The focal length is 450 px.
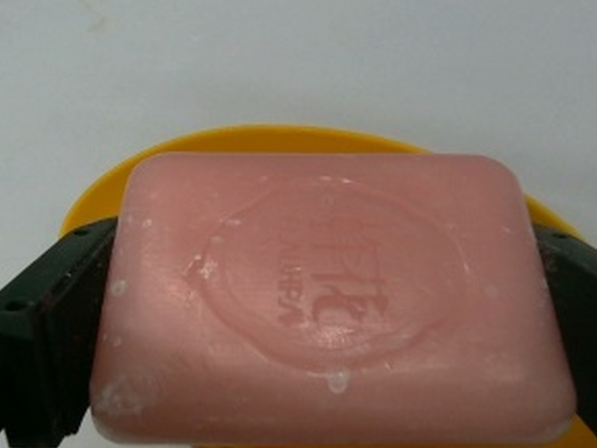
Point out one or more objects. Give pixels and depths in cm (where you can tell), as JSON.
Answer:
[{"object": "pink soap bar", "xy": [334, 312], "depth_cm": 7.1}, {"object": "yellow dish", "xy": [251, 148]}]

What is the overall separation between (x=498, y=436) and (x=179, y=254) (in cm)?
5.7

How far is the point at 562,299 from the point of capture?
8.1 cm

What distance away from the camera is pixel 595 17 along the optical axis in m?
0.18

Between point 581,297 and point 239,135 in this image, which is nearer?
point 581,297

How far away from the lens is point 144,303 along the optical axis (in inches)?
2.77

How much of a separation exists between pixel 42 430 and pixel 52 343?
1.4 centimetres

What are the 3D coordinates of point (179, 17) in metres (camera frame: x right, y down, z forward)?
(-0.055, -0.095, 0.204)

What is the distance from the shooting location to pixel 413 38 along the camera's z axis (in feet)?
0.61

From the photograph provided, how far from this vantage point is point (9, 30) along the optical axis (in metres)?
0.21

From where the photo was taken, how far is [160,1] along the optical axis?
0.21 meters

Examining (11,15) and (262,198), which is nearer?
(262,198)

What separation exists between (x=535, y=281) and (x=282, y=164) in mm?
48

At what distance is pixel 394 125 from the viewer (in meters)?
0.17

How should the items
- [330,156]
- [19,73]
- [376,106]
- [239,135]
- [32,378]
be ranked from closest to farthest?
1. [32,378]
2. [330,156]
3. [239,135]
4. [376,106]
5. [19,73]

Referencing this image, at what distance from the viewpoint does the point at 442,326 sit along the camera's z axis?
71 millimetres

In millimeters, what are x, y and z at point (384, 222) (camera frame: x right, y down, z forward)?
(15, 0, 79)
